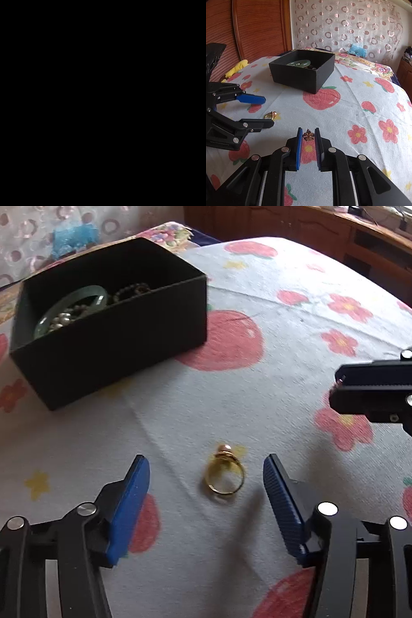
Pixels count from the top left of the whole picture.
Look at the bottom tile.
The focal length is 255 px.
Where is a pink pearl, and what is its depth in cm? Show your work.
Pixel: (226, 475)
Edge pixels: (216, 493), (234, 456)
Apparent size = √((234 - 216)² + (493 - 456)²) = 41 px
True size ≈ 2.1 cm
Depth = focal length × true size / apparent size = 255 × 2.1 / 41 = 13.1 cm
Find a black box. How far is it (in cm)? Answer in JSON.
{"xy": [108, 351], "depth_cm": 14.5}
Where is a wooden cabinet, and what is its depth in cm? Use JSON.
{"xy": [289, 219], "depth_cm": 112.3}
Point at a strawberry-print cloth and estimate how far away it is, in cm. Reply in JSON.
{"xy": [289, 347], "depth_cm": 18.9}
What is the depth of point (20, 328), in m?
0.136
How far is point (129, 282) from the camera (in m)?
0.238
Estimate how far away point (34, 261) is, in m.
1.397
